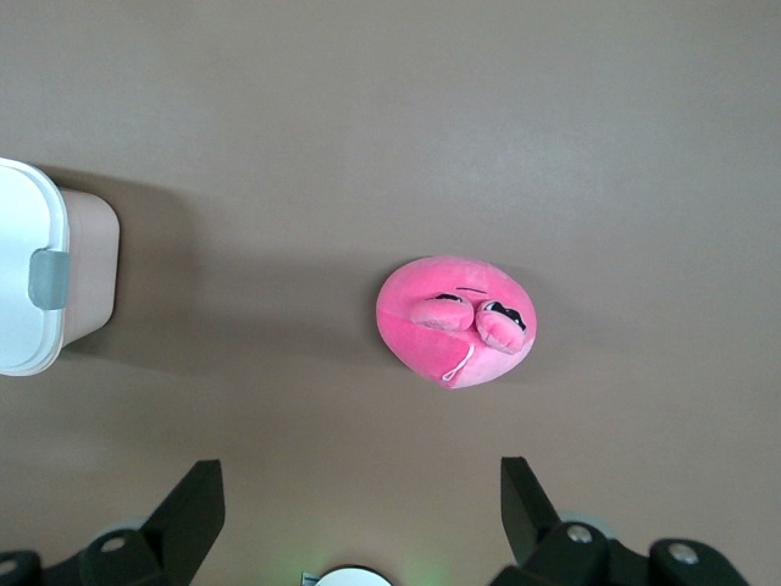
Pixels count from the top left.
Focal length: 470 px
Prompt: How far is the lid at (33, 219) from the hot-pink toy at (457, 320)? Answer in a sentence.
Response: The real-world distance between the lid at (33, 219) and the hot-pink toy at (457, 320) is approximately 467 mm.

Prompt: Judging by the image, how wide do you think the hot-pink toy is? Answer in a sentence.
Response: The breadth of the hot-pink toy is about 169 mm.

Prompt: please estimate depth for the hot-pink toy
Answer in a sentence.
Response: As far as I can tell, the hot-pink toy is 447 mm from the camera.

